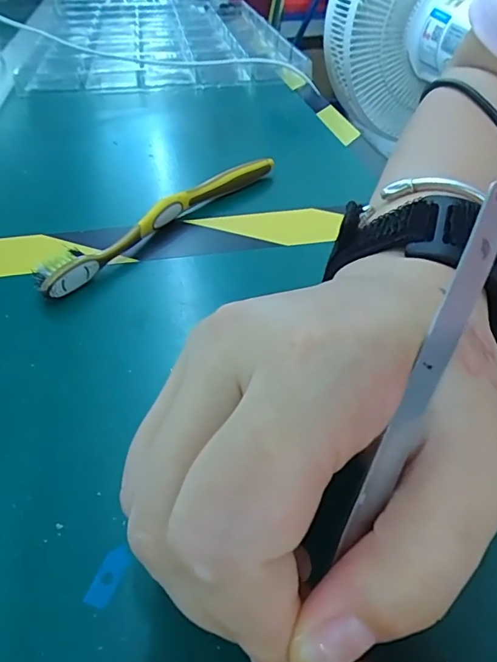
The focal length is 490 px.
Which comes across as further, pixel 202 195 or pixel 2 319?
pixel 202 195

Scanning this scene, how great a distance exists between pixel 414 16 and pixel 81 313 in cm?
62.7

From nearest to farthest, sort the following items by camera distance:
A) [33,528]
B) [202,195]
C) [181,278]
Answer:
[33,528], [181,278], [202,195]

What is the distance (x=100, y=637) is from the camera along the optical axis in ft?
0.408

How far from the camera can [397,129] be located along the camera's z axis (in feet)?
2.318

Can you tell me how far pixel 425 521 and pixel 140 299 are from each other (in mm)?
172

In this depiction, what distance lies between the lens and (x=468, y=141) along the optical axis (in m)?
0.231

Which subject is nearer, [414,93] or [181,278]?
[181,278]

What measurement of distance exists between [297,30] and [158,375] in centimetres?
255.9

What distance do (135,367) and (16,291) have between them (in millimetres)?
84

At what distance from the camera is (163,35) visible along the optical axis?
2.172 feet

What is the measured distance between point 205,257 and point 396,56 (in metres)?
0.550

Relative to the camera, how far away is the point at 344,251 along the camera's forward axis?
17.4cm

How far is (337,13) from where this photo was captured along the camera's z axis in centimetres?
63.9

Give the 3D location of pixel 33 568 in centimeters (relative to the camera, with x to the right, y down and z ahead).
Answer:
(-6.1, 6.7, 13.7)

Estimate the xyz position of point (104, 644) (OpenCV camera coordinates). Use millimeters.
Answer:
(-36, 79, 123)

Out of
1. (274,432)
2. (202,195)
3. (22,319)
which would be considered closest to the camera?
(274,432)

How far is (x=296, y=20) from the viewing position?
2.231 metres

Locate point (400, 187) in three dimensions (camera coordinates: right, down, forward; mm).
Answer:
(59, -56, 188)

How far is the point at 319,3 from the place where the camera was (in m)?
2.364

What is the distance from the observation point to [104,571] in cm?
13.6

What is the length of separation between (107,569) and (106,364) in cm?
8.5

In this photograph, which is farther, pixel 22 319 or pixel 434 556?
pixel 22 319
